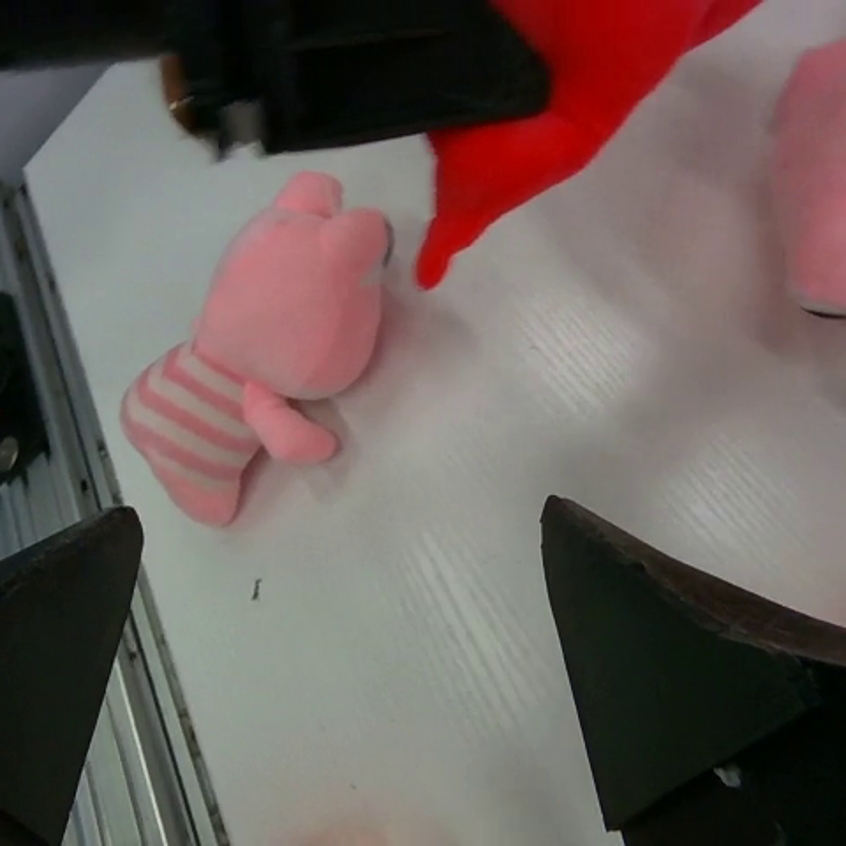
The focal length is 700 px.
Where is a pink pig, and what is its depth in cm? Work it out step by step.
Position in the image: (286, 330)
Edge pixels: (175, 501), (378, 213)
Size in the image = √((378 − 175)² + (501 − 213)²) = 352 px
Real size ≈ 18.9 cm
Depth = focal length × real size ÷ size in the image = 700 × 18.9 ÷ 352 = 37.6 cm
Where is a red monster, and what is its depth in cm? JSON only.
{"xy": [608, 51], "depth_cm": 18.4}
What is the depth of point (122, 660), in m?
0.426
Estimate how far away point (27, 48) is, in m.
0.155
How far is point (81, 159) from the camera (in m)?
0.665
